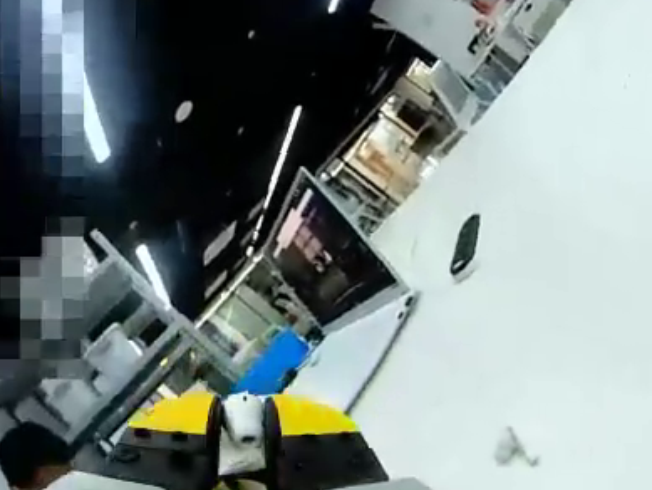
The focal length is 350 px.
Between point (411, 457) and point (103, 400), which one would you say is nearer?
point (411, 457)

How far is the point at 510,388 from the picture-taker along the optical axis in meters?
0.210

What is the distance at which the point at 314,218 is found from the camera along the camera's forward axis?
1.916ft

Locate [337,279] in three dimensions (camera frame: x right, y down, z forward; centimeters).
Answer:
(2.2, 6.1, 63.3)

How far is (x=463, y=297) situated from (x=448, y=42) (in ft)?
17.200

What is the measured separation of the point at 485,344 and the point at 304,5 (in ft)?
12.964

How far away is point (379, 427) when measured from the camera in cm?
32.7

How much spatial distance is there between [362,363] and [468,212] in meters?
0.302

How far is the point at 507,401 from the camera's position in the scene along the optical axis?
203mm

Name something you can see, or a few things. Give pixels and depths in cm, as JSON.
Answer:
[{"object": "small white earbud", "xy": [247, 418], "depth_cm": 10.7}]

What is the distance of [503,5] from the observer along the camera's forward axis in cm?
258.5

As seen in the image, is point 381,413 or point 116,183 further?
point 116,183

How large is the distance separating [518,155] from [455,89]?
188.1 centimetres

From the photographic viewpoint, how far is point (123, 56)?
1.888m

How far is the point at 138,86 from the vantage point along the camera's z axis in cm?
222.4

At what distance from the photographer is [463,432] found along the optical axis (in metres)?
0.218

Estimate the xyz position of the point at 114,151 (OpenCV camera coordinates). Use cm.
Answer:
(-172.7, -77.9, 247.9)

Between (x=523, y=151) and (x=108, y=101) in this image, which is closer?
(x=523, y=151)
